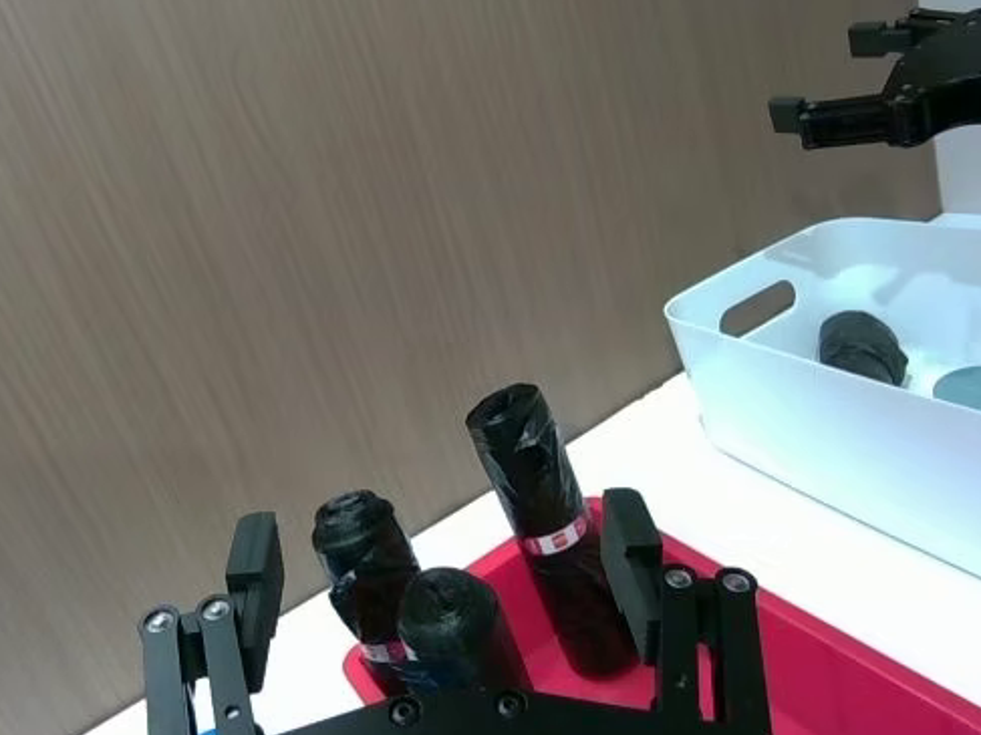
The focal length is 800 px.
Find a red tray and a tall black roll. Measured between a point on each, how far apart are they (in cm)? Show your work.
Red tray: pixel (845, 705), depth ≈ 33.4 cm
Tall black roll: pixel (510, 423), depth ≈ 39.5 cm
Difference in the image plane ≈ 17.3 cm
Depth difference = 39.5 - 33.4 = 6.1 cm
Total distance = √(difference in the image plane² + depth difference²) = √(17.3² + 6.1²) = 18.3 cm
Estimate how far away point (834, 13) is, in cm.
72.8
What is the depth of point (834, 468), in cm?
46.6
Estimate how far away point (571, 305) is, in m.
0.645
